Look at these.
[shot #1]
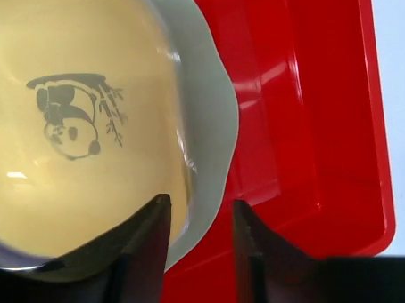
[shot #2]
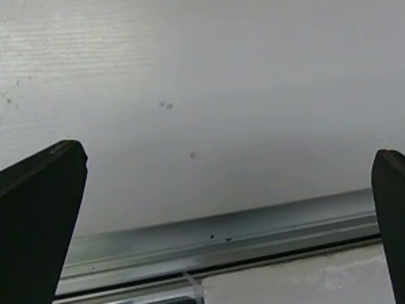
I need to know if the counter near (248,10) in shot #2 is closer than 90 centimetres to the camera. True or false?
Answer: true
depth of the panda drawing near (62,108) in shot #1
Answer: About 22.5 centimetres.
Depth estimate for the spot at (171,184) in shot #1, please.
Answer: The spot at (171,184) in shot #1 sits about 22.5 centimetres away.
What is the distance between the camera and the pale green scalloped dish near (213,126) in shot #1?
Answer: Roughly 23.3 centimetres from the viewpoint.
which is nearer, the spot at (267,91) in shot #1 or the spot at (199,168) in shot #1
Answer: the spot at (199,168) in shot #1
